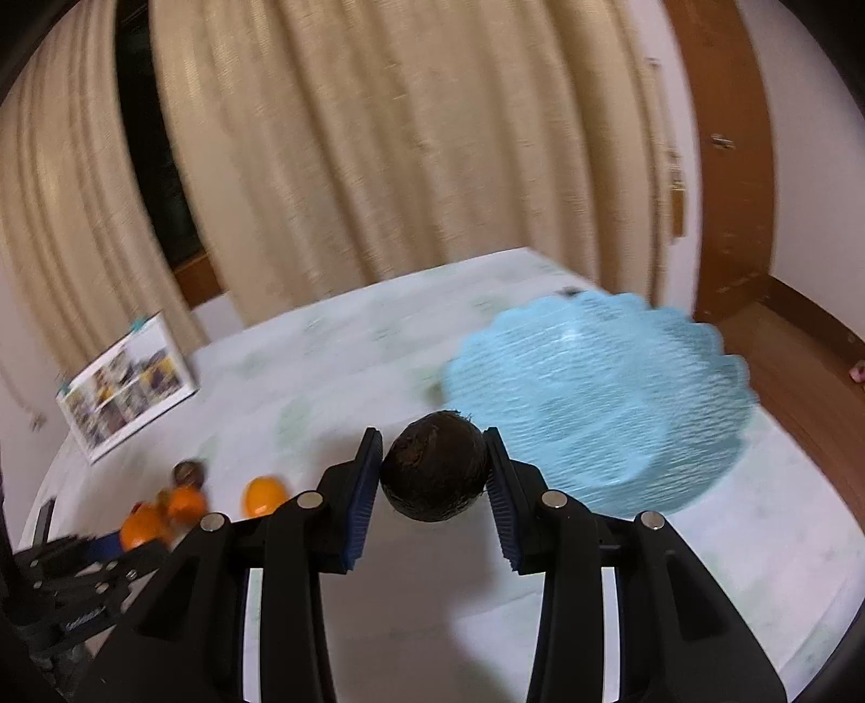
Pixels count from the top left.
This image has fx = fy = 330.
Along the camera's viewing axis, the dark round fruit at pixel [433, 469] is 4 inches out.
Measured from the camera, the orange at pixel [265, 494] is 8 inches away.
